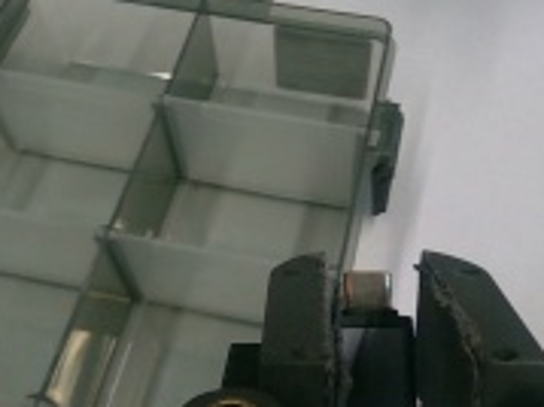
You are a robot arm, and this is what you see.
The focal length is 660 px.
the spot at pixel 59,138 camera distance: 0.235 meters.
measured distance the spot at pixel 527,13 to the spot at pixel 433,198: 0.107 meters.
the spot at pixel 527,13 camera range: 0.284 meters.
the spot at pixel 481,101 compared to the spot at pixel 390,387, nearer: The spot at pixel 390,387.
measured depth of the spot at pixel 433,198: 0.235 meters.
